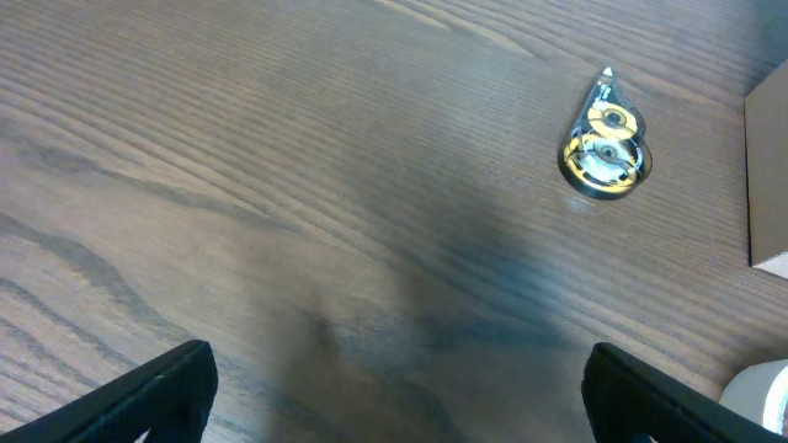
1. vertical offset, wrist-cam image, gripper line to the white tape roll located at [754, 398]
Jog 5.7 cm down.
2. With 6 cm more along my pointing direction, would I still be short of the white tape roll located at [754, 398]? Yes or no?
No.
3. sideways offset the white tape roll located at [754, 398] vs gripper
Something like 14.0 cm right.
